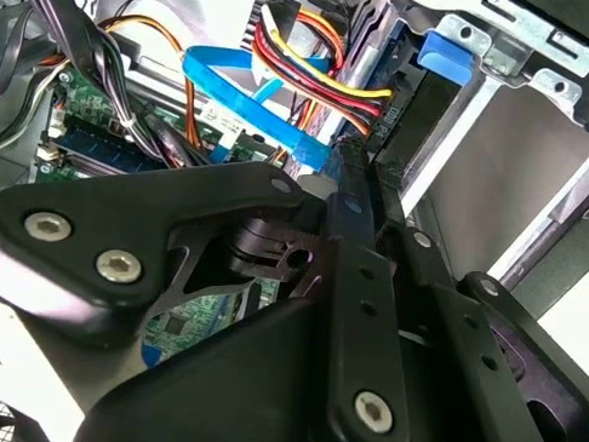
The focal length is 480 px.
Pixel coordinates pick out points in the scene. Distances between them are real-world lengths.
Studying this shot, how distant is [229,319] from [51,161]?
0.159m

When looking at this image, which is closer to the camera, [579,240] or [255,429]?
[255,429]

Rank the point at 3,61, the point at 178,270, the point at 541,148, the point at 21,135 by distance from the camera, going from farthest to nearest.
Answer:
the point at 21,135, the point at 3,61, the point at 541,148, the point at 178,270

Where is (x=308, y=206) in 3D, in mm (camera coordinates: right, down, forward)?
(4, -4, 118)

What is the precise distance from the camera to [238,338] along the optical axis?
0.247 ft

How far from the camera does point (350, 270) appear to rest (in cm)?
9.0

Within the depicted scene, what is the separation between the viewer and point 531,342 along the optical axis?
0.100 metres

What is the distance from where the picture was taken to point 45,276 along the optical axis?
67 millimetres

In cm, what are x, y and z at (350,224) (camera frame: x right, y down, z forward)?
(1.3, 0.1, 11.1)

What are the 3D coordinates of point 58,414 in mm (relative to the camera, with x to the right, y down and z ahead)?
(-32, 26, 67)

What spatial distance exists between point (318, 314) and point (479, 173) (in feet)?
0.667

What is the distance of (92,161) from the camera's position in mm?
305

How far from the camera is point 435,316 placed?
0.093 m

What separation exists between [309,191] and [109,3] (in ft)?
0.760

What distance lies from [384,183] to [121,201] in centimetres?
8.2

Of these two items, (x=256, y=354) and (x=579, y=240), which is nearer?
(x=256, y=354)

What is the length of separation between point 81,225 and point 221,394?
3.4 cm

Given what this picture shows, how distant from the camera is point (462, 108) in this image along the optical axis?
0.158 meters

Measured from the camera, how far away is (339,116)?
16.6cm

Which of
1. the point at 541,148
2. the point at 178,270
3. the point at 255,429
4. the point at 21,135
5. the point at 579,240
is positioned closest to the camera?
the point at 255,429

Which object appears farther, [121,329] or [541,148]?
[541,148]

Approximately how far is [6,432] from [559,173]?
0.383 metres

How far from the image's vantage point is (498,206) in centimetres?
22.4
